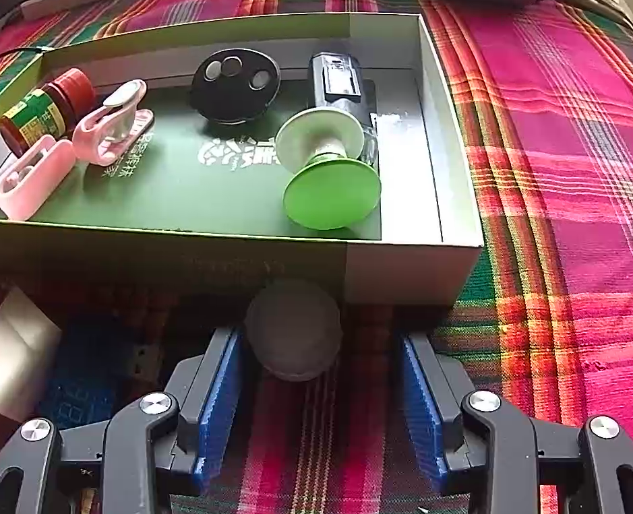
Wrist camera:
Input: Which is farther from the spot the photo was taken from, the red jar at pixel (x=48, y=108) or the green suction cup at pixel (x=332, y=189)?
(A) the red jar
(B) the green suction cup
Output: A
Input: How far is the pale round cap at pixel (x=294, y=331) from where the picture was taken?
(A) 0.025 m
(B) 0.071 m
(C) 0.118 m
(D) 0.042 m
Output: C
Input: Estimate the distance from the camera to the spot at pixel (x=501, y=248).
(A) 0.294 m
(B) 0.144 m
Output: B
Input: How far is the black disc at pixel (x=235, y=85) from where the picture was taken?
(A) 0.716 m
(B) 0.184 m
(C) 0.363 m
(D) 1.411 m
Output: B
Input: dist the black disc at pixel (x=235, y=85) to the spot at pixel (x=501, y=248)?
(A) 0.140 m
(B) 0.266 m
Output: A
